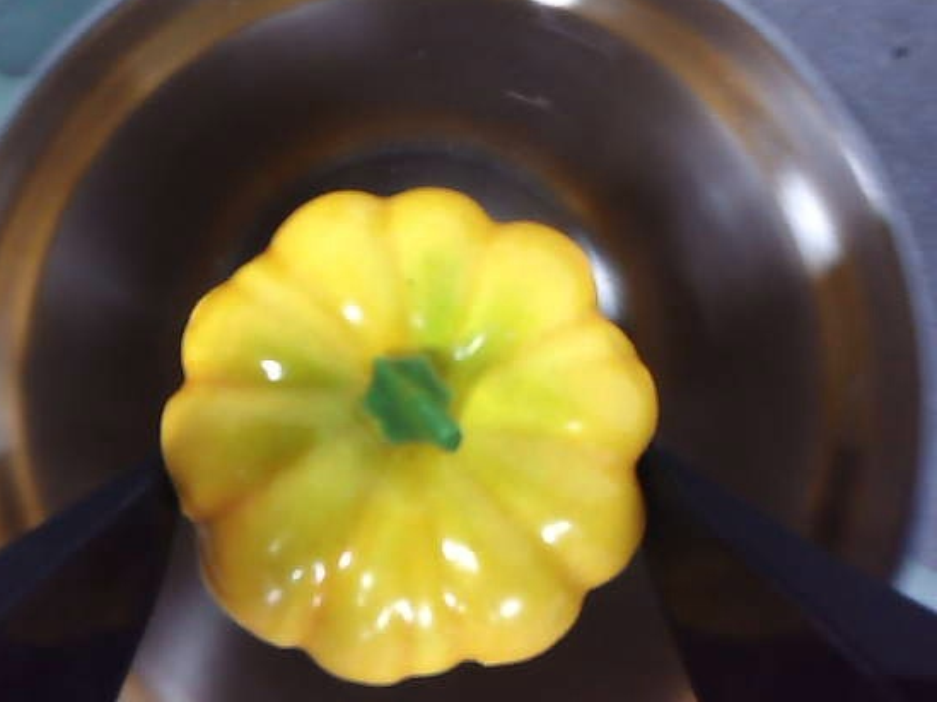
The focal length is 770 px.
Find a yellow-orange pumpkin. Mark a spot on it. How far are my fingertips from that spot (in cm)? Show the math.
Where the fingertips would meet: pixel (410, 474), depth ≈ 12.3 cm
Yellow-orange pumpkin: pixel (408, 429), depth ≈ 9.9 cm
Forward = object depth - fingertip depth = 9.9 - 12.3 = -2.4 cm
Right of the fingertips ≈ 0.0 cm
Down from the fingertips ≈ -1.2 cm
Total distance = √(forward² + right² + down²) = √((-2.4)² + 0.0² + (-1.2)²) = 2.7 cm
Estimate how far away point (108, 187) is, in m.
0.139
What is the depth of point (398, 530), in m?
0.097
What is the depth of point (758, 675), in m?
0.086
